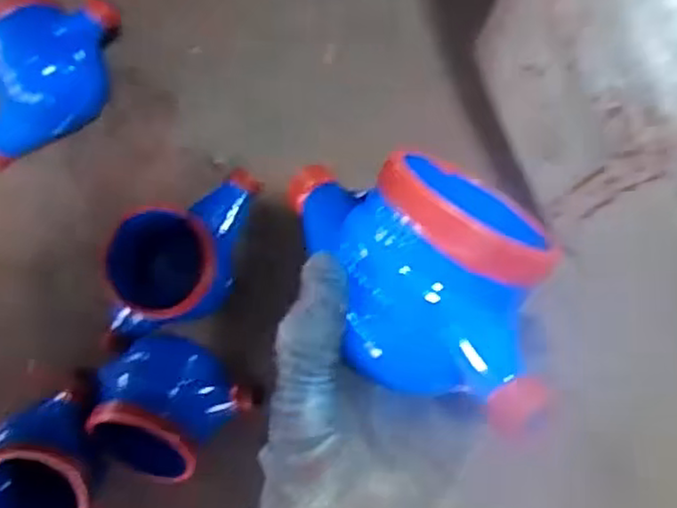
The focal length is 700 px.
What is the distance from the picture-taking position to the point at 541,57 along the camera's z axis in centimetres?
39.8

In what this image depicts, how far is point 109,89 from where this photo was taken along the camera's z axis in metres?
0.549

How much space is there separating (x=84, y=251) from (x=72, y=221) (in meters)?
0.025

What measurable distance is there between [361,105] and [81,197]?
9.07 inches

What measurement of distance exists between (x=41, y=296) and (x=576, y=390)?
42.4 centimetres

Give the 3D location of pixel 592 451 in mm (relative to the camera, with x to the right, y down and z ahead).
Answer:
(200, 156, 556)

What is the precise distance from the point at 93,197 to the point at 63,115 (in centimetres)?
6.4

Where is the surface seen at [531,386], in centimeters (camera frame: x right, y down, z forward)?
(15.3, 10.5, 56.0)

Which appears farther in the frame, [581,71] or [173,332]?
[173,332]

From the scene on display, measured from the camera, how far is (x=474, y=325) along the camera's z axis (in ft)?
0.907

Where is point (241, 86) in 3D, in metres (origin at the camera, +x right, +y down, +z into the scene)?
(-0.077, -0.133, 0.560)

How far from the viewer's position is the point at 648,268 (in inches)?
21.89

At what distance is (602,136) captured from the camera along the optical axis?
0.370 m

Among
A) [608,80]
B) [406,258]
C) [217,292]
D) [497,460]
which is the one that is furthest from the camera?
[497,460]

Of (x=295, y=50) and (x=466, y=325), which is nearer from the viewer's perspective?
(x=466, y=325)

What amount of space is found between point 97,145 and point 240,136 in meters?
0.112

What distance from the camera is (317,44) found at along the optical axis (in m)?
0.564

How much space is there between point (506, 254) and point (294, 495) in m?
0.122

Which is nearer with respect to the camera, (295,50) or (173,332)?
(173,332)

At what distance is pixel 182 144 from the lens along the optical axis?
55.2 centimetres

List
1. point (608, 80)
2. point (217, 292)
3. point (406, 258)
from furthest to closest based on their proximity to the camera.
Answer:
point (217, 292) > point (608, 80) > point (406, 258)

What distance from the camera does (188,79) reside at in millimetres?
555

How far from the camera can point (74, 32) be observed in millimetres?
514
